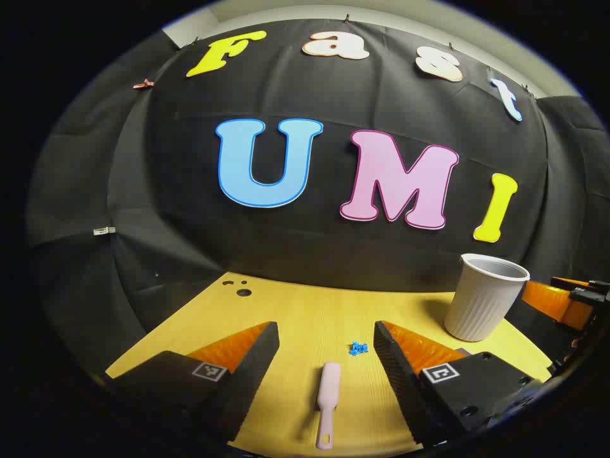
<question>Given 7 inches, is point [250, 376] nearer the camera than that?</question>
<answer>Yep.</answer>
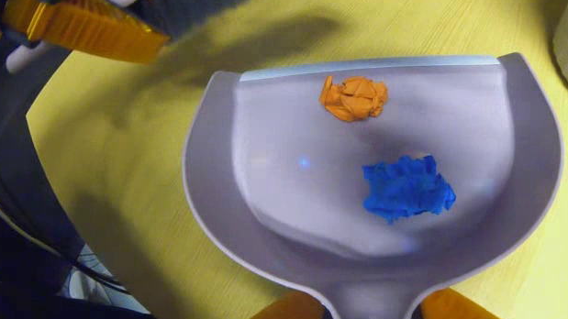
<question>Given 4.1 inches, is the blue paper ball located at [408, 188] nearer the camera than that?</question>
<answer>Nope.</answer>
